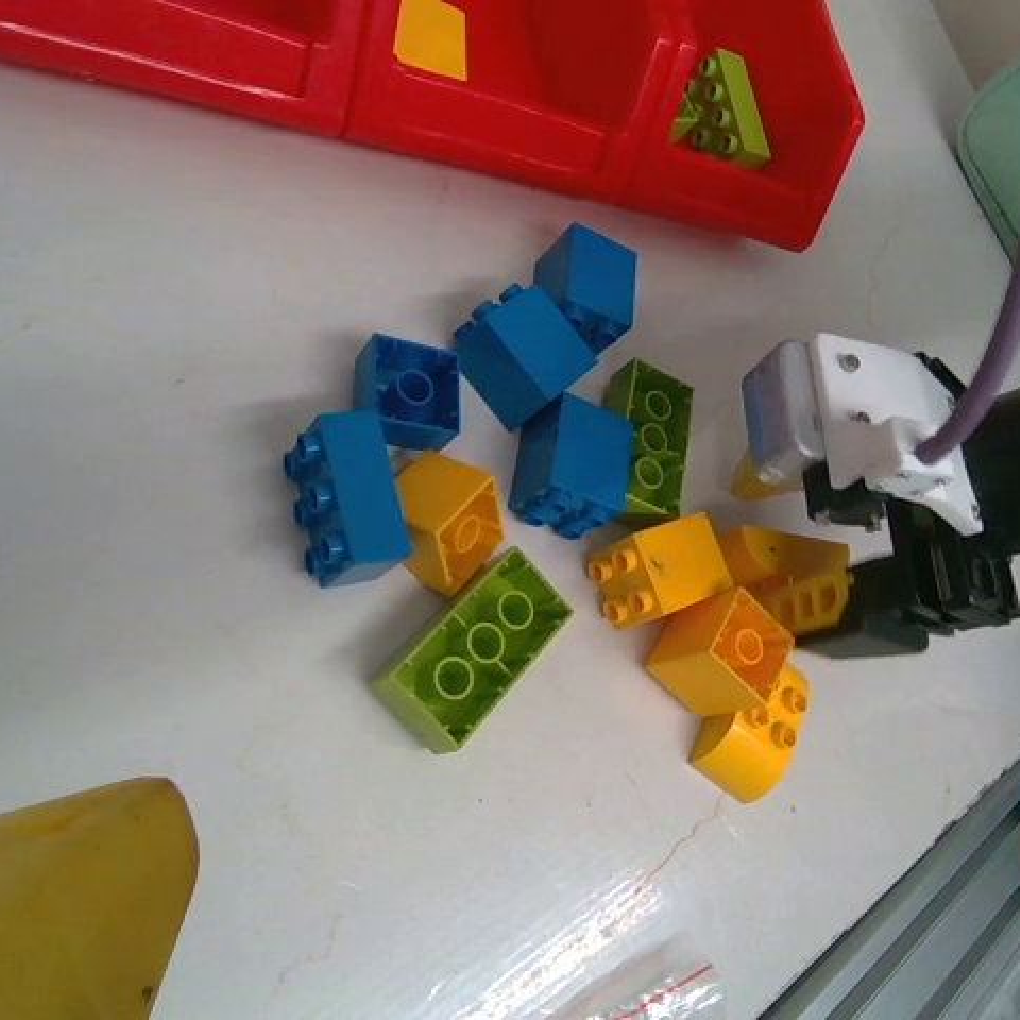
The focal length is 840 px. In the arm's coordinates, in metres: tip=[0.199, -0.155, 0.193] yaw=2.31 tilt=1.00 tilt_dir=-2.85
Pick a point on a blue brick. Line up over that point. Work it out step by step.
Blue brick: at (349, 511)
Where the gripper would land: (249, 850)
Error right in the image ≈ 0.007 m
Error up in the image ≈ 0.092 m
Image right, in the arm's axes = (cos(yaw), sin(yaw)) = (cos(2.31), sin(2.31)) = (-0.674, 0.739)
Image up, in the arm's axes = (-sin(yaw), cos(yaw)) = (-0.739, -0.674)
Move = error right × image right + error up × image up = 0.007 × (-0.674, 0.739) + 0.092 × (-0.739, -0.674) = (-0.073, -0.057) m
Target = tip + move = (0.199, -0.155) + (-0.073, -0.057) = (0.126, -0.212) m
Length of the move = √((-0.073)² + (-0.057)²) = 0.093 m
Lined up before moving (within 0.02 m)? 0.093 ≥ 0.02, so no
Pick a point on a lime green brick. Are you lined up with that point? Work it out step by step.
Lime green brick: at (732, 132)
Where the gripper would land: (249, 850)
Error right in the image ≈ 0.172 m
Error up in the image ≈ 0.334 m
Image right, in the arm's axes = (cos(yaw), sin(yaw)) = (cos(2.31), sin(2.31)) = (-0.674, 0.739)
Image up, in the arm's axes = (-sin(yaw), cos(yaw)) = (-0.739, -0.674)
Move = error right × image right + error up × image up = 0.172 × (-0.674, 0.739) + 0.334 × (-0.739, -0.674) = (-0.363, -0.098) m
Target = tip + move = (0.199, -0.155) + (-0.363, -0.098) = (-0.164, -0.253) m
Length of the move = √((-0.363)² + (-0.098)²) = 0.376 m
Lined up (within 0.02 m)? 0.376 ≥ 0.02, so no
